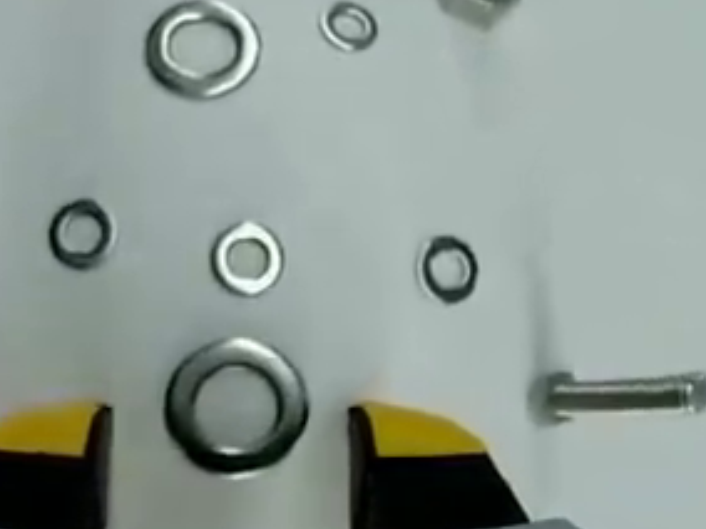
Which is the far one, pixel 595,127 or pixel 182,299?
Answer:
pixel 595,127
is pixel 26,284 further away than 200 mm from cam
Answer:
no
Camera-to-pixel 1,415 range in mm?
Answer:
approximately 114 mm
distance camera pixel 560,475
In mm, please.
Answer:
approximately 151 mm
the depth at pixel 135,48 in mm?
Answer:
approximately 143 mm
